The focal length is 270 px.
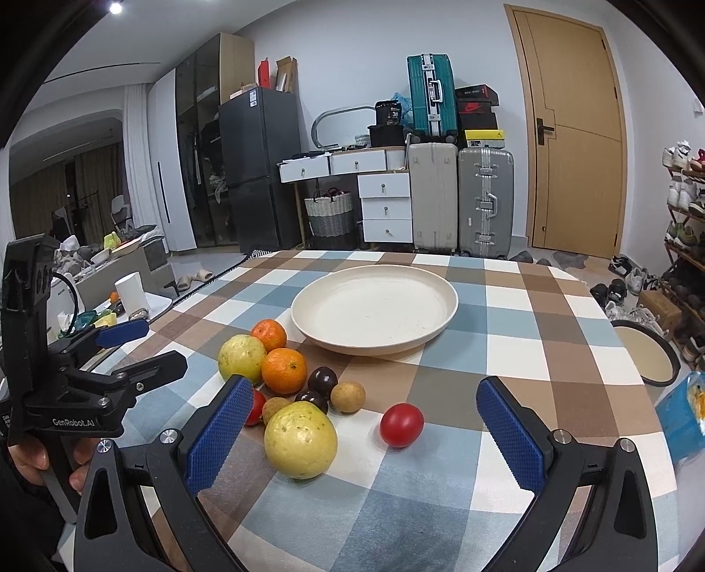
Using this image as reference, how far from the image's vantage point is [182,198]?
9.560 feet

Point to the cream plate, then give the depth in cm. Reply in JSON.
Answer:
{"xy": [375, 308], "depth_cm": 36.5}

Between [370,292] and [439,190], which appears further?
[439,190]

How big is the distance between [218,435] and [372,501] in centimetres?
12.3

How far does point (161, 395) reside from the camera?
0.24 m

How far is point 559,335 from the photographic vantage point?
0.886 ft

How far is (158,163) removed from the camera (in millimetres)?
2799

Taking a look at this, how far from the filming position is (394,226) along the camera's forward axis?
220.9 centimetres

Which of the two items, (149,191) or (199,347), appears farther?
(149,191)

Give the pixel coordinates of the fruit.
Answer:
(313, 400)

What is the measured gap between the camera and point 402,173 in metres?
1.97

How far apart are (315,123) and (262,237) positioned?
1.39 meters

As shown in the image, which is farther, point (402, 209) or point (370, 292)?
point (402, 209)

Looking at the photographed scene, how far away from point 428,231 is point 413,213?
0.20 m

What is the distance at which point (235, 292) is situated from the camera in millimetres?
471

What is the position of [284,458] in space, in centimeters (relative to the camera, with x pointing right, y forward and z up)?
(-4.9, 14.1, -9.5)

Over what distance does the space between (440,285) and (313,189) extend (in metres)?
2.59

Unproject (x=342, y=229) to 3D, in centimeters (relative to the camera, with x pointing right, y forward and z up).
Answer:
(-20.1, 233.0, 65.9)

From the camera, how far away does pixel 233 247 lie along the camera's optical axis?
2.92 meters
